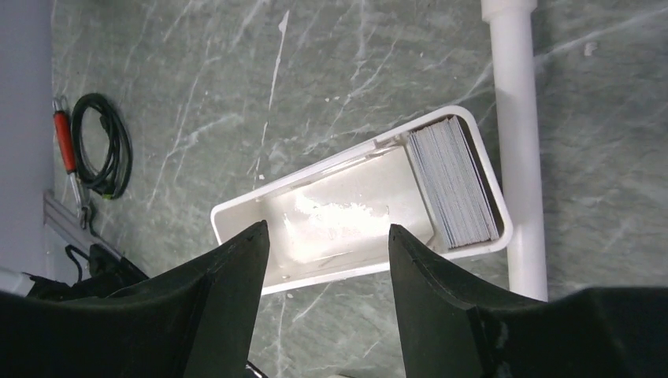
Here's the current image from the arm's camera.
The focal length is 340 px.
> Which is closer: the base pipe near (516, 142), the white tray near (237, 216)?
the base pipe
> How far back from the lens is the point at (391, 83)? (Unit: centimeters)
Roughly 29.8 cm from the viewpoint.
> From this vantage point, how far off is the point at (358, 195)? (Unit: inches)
Approximately 13.0 in.
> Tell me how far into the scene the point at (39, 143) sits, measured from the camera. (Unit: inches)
That's 25.6 in.
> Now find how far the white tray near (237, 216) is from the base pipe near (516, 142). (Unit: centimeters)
Straight line: 26.8 cm.
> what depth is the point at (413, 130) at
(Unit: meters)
About 0.240 m from the camera.
